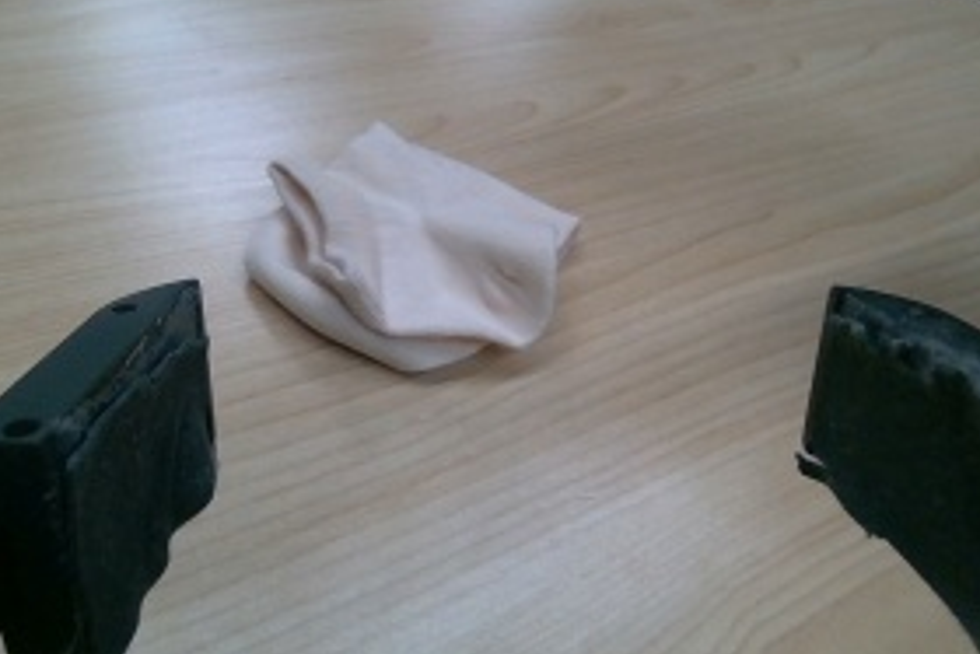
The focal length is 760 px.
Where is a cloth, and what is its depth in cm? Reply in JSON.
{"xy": [404, 253], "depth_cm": 22.2}
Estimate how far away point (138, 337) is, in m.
0.08
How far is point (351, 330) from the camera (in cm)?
20.4
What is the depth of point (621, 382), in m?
0.22
